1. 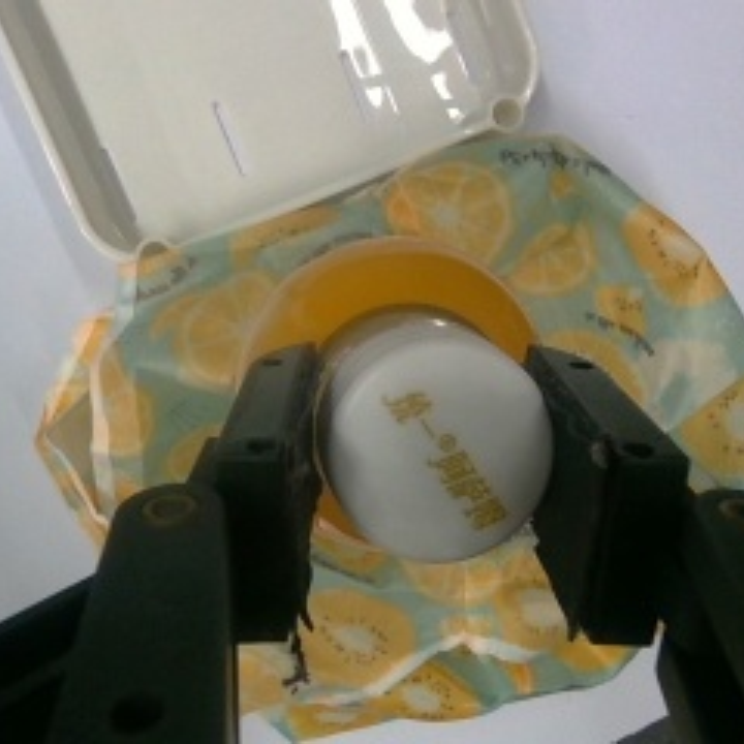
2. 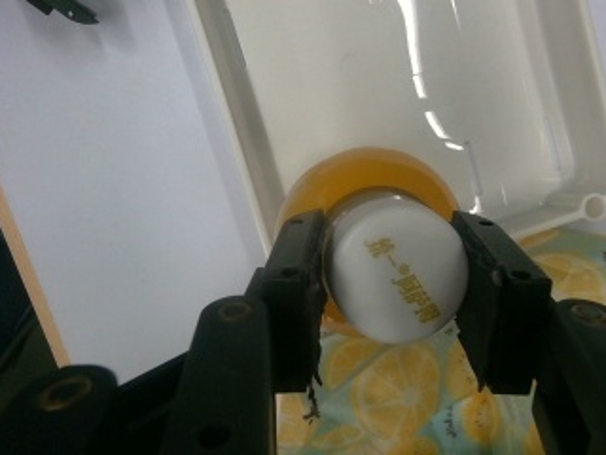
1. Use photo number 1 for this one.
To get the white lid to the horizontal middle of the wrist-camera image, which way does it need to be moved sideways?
right
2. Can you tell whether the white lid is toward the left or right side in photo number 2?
right
